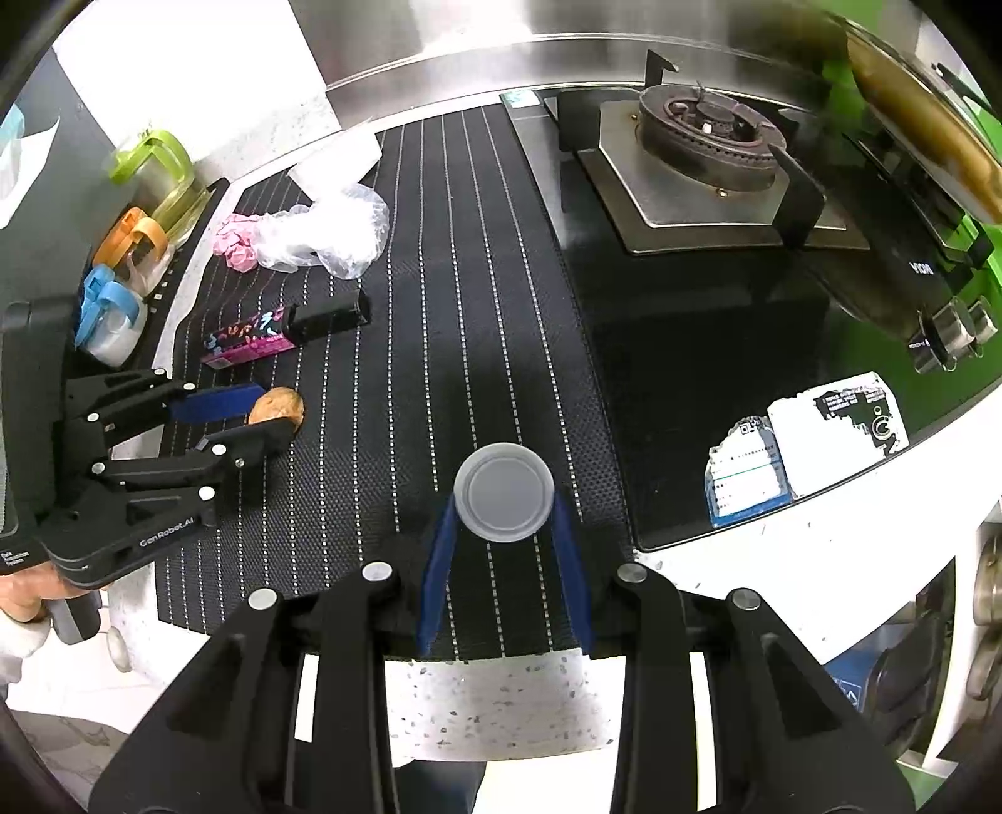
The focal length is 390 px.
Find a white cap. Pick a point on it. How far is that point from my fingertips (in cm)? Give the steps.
Where the fingertips would meet: pixel (504, 512), depth ~ 12.9 cm
White cap: pixel (502, 487), depth ~ 12.4 cm
Ahead = object depth - fingertip depth = 12.4 - 12.9 = -0.5 cm
Right of the fingertips ~ -0.1 cm
Down from the fingertips ~ -1.0 cm
Straight-line distance = sqrt(ahead**2 + right**2 + down**2) = sqrt((-0.5)**2 + (-0.1)**2 + (-1.0)**2) = 1.1 cm
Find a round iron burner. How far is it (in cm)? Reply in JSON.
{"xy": [711, 136], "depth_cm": 18.1}
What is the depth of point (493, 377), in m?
0.184
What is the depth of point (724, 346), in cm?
16.7
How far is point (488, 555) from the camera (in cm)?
15.5
